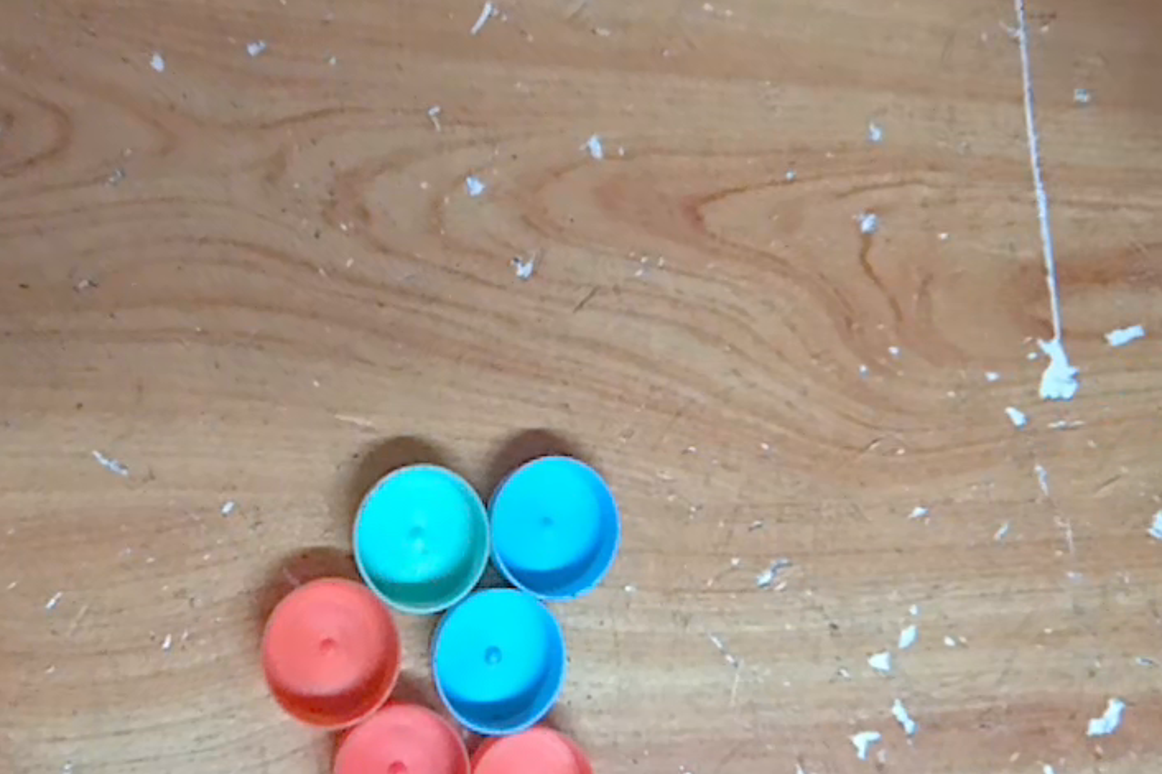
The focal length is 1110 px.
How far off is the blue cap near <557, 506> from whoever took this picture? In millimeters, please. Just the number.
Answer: 223
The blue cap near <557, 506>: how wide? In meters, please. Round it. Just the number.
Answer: 0.03
